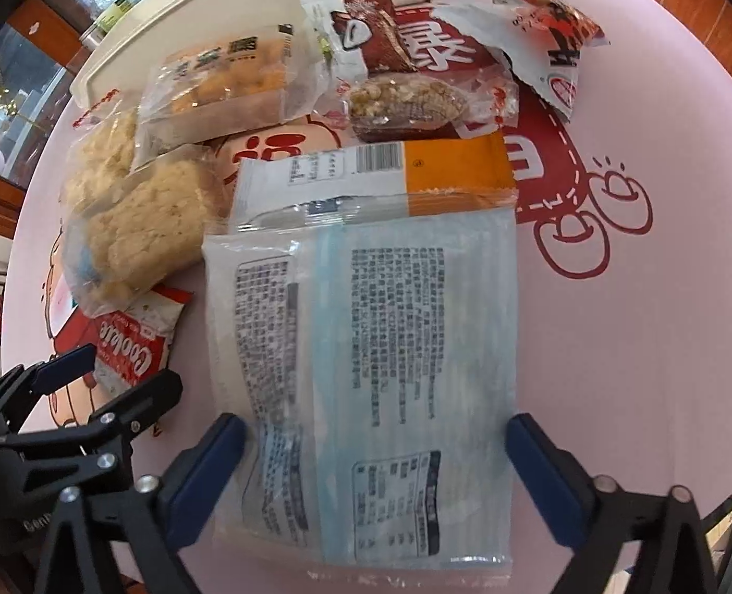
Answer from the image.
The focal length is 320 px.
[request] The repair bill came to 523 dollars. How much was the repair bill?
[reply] The repair bill was 523 dollars.
[request] The nut bar at (405, 101) is how far from the camera? (in centimeters) No need to be exact. Leave out the unit.
[reply] 12
[request] Using depth, how far is the nut bar at (405, 101) from the large pale blue pack at (369, 382)? (in centimeters) No need to be exact. Leave out the unit.
[reply] 11
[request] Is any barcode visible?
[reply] Yes, there is one.
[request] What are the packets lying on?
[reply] A pink printed tabletop.
[request] Estimate the camera's range to the large pale blue pack at (369, 382). (in centimeters) No need to be exact. Leave out the unit.
[reply] 9
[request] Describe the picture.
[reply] A robot gripper is positioned around a large pale blue and clear plastic pack on a pink table, with several wrapped snacks nearby.
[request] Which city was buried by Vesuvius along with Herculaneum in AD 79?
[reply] Pompeii was buried along with Herculaneum when Vesuvius erupted in AD 79.
